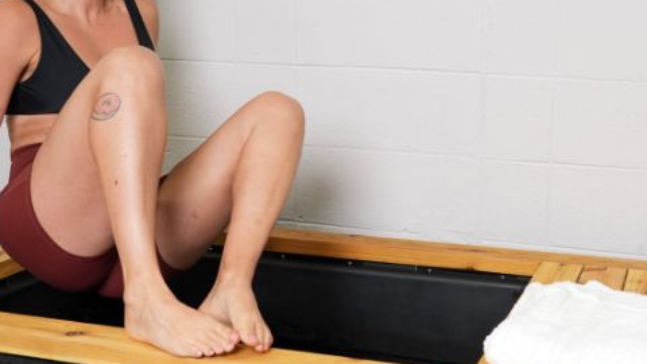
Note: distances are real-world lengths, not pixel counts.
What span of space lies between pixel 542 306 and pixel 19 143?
1.08 m

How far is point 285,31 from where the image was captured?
260cm

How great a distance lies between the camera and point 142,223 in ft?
6.02

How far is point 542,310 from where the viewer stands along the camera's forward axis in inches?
69.7

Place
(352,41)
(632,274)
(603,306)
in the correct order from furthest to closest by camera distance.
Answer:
1. (352,41)
2. (632,274)
3. (603,306)

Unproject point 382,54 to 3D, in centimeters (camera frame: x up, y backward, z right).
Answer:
(29, -251, 14)

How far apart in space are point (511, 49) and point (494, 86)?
0.30ft

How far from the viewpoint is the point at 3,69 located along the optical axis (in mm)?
2095

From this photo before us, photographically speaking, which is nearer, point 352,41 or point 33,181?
point 33,181

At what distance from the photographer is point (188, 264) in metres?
2.21

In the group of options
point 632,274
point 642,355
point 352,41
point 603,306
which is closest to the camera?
point 642,355

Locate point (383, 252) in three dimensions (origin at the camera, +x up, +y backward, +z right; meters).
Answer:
(-0.15, -2.38, 0.13)

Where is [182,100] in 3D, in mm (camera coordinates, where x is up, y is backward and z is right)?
(200, -2741, -345)

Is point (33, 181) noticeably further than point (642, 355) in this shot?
Yes

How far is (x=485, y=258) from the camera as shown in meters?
2.29

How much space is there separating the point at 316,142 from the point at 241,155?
59 centimetres

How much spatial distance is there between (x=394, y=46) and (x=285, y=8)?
0.28 m

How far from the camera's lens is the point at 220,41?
2.68 meters

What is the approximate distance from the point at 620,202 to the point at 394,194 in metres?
0.53

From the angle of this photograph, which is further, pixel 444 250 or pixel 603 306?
pixel 444 250

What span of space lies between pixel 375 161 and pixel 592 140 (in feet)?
1.68

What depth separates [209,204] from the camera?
209cm

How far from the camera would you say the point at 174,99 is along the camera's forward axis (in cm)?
275
